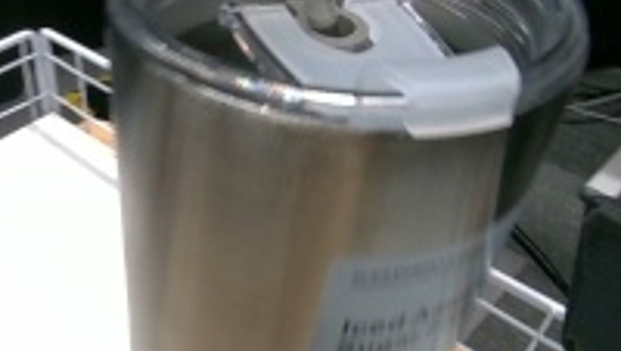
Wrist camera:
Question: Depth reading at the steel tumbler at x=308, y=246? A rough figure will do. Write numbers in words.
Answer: twelve centimetres

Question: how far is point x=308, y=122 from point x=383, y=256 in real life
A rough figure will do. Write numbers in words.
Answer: three centimetres

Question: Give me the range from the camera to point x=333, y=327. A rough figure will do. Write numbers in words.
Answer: thirteen centimetres

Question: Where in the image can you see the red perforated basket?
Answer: not in this picture

